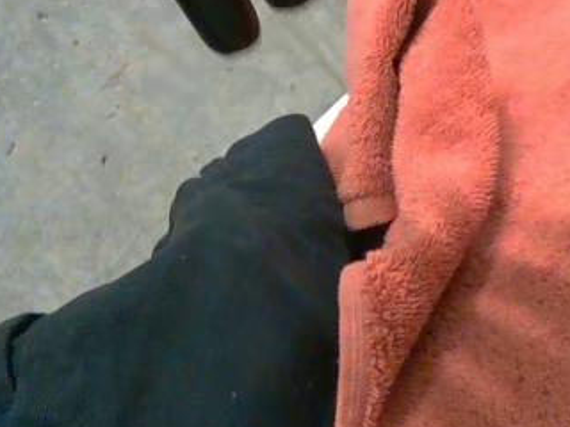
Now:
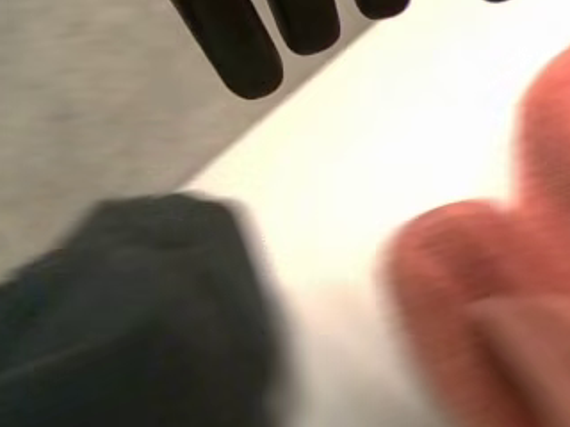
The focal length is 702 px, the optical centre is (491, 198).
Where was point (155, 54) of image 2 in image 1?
[185, 97]
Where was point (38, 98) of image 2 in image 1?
[84, 143]
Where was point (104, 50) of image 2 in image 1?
[139, 97]
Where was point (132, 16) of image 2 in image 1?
[163, 66]
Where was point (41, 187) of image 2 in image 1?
[91, 223]
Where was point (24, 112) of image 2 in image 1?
[73, 156]
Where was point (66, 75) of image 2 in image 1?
[108, 121]
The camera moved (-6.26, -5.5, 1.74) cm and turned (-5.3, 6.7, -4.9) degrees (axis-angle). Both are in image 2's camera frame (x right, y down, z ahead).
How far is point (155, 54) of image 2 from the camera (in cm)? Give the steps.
In image 1: (185, 97)
Lens distortion: small
Without the rotation = (185, 97) rotated by (5.3, -6.7, 4.9) degrees = (88, -11)
Shift in x = 88 - 155 = -67 px
Pixels from centre = 88 - 491 = -403 px
Depth = (focal length × move right - pixels from centre × move ahead) / shift = (702 × (-6.26) - (-403) × 1.74) / (-67) = (-4394.52 - (-701.22)) / (-67) = -3693.3 / (-67) = 55.1 cm
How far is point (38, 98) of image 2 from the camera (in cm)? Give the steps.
In image 1: (84, 143)
Lens distortion: too large to triangulate
Estimated depth ≈ 50.8 cm
